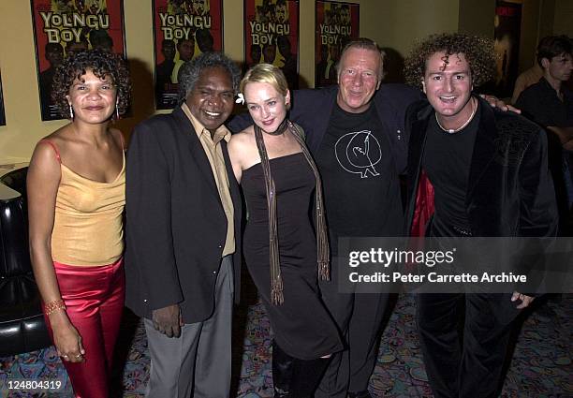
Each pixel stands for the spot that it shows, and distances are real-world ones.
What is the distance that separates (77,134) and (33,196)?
0.89 feet

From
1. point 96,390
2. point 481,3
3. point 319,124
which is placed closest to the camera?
point 96,390

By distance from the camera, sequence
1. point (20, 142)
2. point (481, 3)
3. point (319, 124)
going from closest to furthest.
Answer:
1. point (319, 124)
2. point (20, 142)
3. point (481, 3)

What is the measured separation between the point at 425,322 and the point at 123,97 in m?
1.69

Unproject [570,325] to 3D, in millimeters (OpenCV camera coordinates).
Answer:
(1969, 876, 3590)

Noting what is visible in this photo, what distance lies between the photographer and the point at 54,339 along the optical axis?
5.72 ft

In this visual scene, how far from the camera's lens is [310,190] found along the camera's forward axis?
214 centimetres

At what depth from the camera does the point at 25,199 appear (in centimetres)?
322

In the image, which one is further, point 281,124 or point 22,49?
point 22,49

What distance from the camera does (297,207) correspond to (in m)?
2.12

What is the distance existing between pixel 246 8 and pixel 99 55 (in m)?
3.31

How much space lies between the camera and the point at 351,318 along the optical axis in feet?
8.26

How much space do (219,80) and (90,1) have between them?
8.11 ft

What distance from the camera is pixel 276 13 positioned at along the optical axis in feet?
16.7

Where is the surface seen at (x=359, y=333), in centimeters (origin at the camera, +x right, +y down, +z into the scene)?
(35, 66, 253)

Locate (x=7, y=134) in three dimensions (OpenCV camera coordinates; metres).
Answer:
(-1.98, -0.46, 3.68)

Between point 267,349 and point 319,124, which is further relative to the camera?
point 267,349

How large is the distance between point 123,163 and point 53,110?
91.6 inches

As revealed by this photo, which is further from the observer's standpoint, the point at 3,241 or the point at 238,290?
the point at 3,241

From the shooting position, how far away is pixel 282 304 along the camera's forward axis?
7.11ft

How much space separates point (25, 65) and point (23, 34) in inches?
8.2

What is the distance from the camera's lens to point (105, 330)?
6.25ft

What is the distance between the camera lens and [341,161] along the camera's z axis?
233 centimetres
